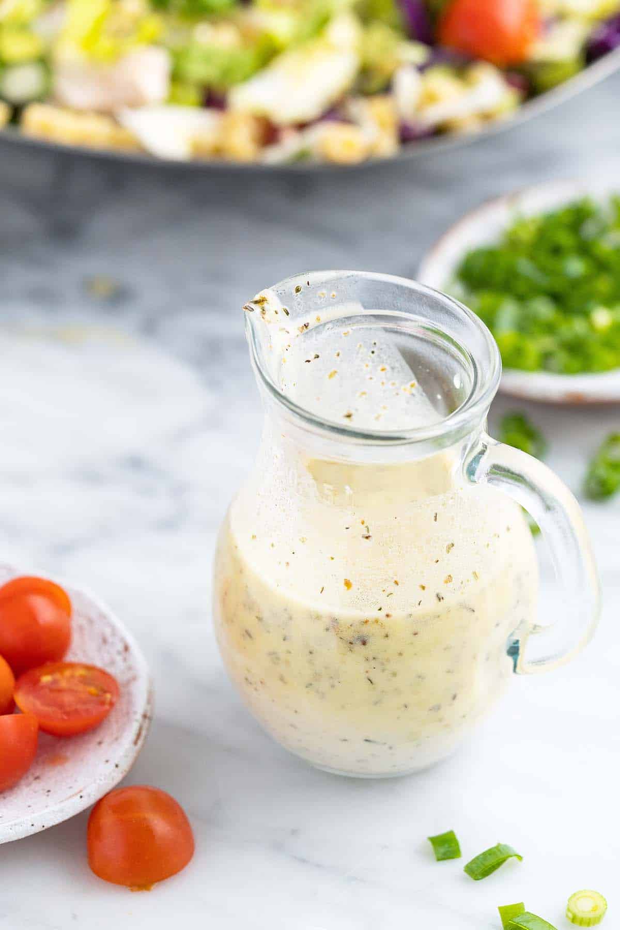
Question: I'm curious how wide the glass pitcher is. No need to be exact.
Answer: approximately 4 inches

Question: Judging by the image, how wide do you think the red tomato @ (138, 837) is? No need to be exact.
Answer: approximately 1 inch

Question: How far is the pitcher rim @ (388, 437) to the red tomato @ (138, 837)? No need to be exact.
Answer: approximately 5 inches

Question: depth from camera for the pitcher rim @ (388, 437)
No need to be exact.
Answer: approximately 16 inches

